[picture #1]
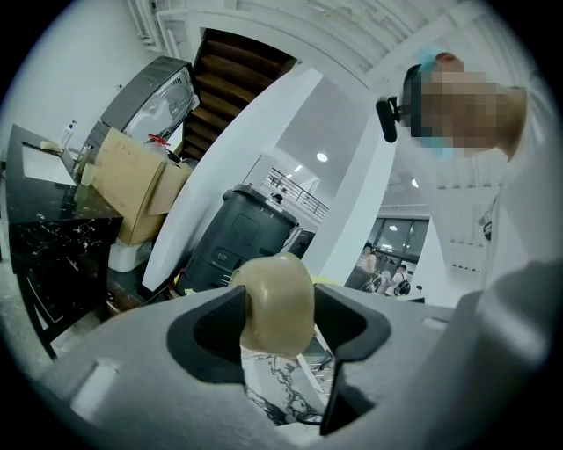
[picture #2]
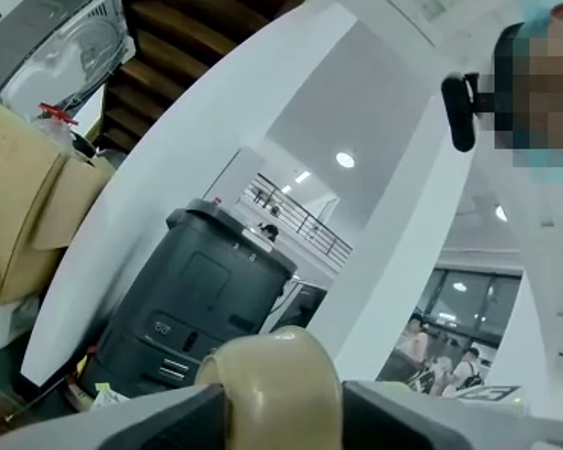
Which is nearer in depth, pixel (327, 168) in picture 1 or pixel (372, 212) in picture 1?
pixel (372, 212) in picture 1
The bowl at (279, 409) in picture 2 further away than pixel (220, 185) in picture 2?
No
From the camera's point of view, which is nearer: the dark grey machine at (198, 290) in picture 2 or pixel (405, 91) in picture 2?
dark grey machine at (198, 290) in picture 2
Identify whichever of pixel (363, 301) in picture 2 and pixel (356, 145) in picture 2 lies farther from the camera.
pixel (356, 145) in picture 2
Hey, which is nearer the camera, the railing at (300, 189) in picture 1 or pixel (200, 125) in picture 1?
pixel (200, 125) in picture 1
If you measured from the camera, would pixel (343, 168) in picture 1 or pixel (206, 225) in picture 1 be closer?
pixel (206, 225) in picture 1
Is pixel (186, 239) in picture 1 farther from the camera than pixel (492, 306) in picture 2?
No
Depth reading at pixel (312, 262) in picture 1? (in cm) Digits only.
74
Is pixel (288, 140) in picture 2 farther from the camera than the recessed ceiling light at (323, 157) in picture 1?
Yes
